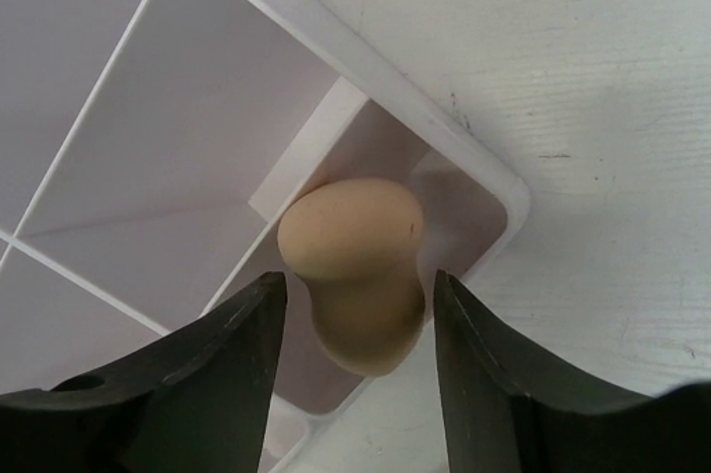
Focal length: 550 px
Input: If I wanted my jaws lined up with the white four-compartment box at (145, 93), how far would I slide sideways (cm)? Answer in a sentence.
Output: To be in line with the white four-compartment box at (145, 93), the fingertips should slide 5.9 cm left.
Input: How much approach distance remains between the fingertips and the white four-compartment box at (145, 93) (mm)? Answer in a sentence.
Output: The remaining forward travel before the fingers are even with the white four-compartment box at (145, 93) is 40 mm.
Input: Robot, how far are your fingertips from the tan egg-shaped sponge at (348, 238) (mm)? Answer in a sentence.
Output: The gap from the gripper tips to the tan egg-shaped sponge at (348, 238) is around 20 mm.
